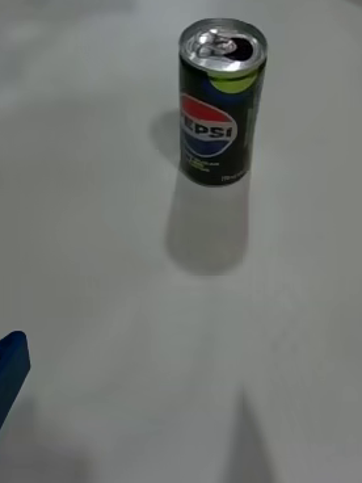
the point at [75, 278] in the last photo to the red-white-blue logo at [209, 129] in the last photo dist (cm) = 12.1
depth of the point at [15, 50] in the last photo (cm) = 43.8
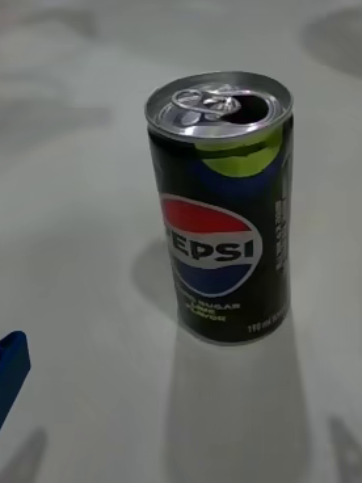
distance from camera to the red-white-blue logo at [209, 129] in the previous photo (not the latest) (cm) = 31.1
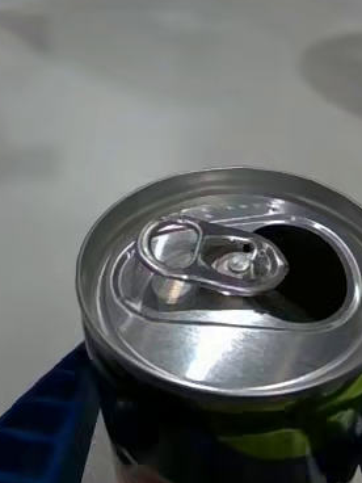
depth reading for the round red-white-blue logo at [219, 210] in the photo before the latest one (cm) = 17.4
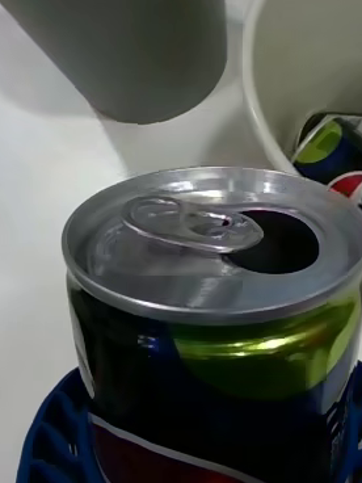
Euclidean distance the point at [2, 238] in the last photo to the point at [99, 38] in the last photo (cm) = 21.3
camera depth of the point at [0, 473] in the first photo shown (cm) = 25.8
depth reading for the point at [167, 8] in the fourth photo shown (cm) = 35.0
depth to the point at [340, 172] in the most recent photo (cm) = 26.1
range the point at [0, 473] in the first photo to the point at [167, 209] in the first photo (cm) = 17.5
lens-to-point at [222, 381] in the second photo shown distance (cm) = 20.9
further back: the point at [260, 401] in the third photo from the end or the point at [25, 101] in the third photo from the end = point at [25, 101] in the third photo from the end
